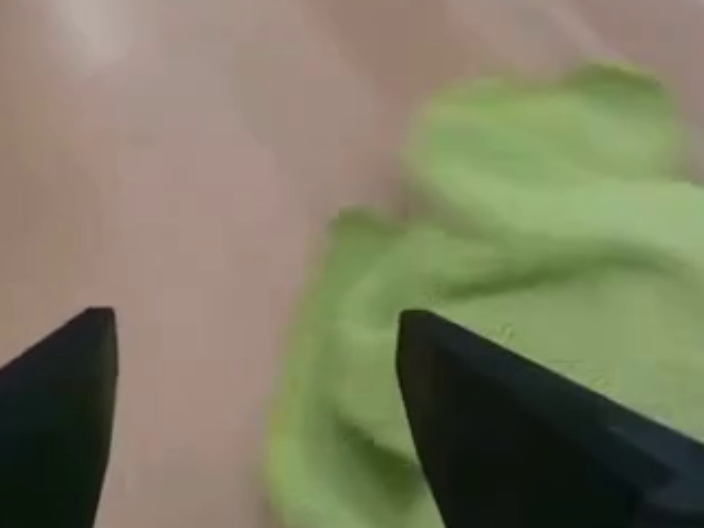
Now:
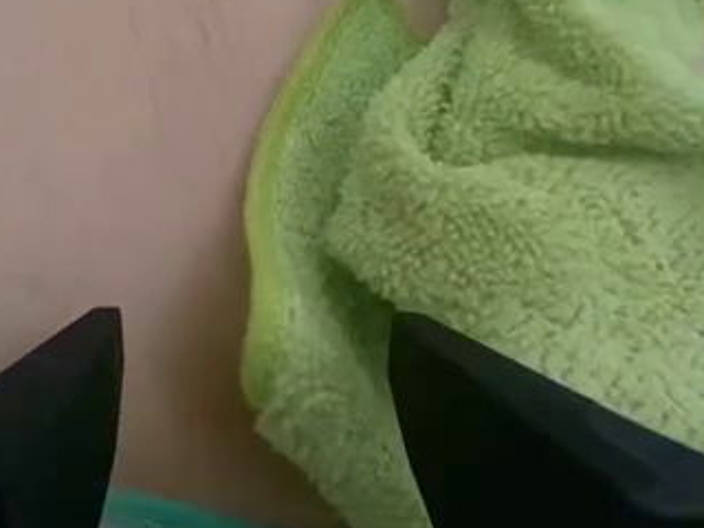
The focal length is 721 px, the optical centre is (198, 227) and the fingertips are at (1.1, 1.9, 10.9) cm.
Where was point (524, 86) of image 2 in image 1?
[449, 260]
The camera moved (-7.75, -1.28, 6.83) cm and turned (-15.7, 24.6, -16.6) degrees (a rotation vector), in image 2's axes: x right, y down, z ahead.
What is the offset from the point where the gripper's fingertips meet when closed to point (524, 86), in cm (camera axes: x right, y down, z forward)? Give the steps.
In image 1: (449, 260)
Lens distortion: small
With the camera's turn undone = (449, 260) rotated by (15.7, -24.6, 16.6) degrees = (143, 87)
Parallax in x = 143 - 524 = -381 px
Pixels from centre = 143 - 198 = -55 px
Depth = (focal length · move right - pixels from centre · move ahead) / parallax = (721 · (-7.75) - (-55) · 6.83) / (-381) = (-5587.75 - (-375.65)) / (-381) = -5212.1 / (-381) = 13.7 cm
Right of the camera = (x - centre x) · depth / focal length = (524 - 198) · 13.7 / 721 = 6.2 cm
Down from the camera = (y - centre y) · depth / focal length = (86 - 227) · 13.7 / 721 = -2.7 cm
From the fingertips = (right, down, depth) - fingertips = (6.2, -2.7, 13.7) - (1.1, 1.9, 10.9) = (5.1, -4.6, 2.8) cm
Between the fingers? no
